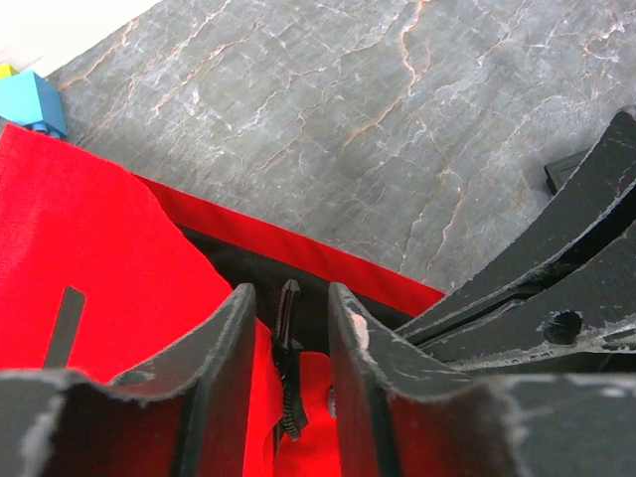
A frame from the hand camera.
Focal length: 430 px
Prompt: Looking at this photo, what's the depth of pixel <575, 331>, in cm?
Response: ~10.1 cm

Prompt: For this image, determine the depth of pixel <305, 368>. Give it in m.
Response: ~0.148 m

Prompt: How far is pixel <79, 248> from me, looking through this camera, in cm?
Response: ~26.6 cm

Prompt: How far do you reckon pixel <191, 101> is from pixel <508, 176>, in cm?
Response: ~24.1 cm

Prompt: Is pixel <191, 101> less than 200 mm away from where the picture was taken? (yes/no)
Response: no

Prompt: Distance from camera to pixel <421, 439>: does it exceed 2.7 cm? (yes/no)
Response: yes

